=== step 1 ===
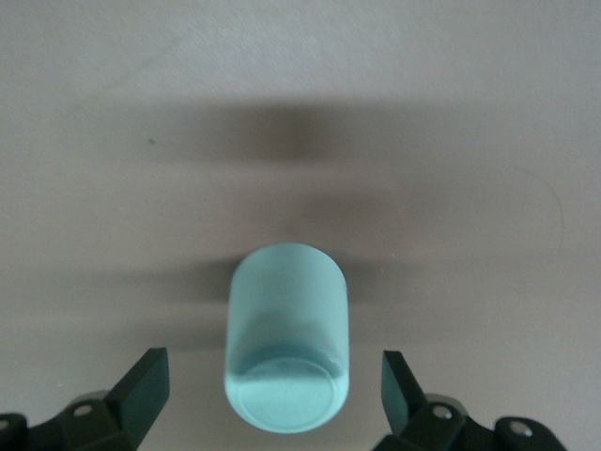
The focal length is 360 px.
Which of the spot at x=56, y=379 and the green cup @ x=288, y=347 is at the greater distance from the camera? The spot at x=56, y=379.
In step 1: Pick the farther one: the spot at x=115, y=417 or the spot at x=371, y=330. The spot at x=371, y=330.
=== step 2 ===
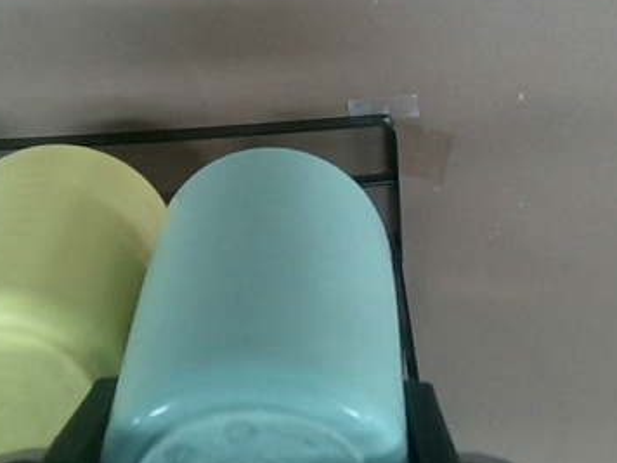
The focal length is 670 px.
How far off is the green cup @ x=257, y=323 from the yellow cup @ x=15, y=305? 0.061 metres.
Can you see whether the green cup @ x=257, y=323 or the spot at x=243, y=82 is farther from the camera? The spot at x=243, y=82.
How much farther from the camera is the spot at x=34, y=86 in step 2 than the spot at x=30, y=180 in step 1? 0.082 metres.
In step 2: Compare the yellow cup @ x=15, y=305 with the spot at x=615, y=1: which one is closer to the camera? The yellow cup @ x=15, y=305.
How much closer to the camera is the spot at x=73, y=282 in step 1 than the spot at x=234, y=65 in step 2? 0.049 metres.
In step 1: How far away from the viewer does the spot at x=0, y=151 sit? 0.196 metres.
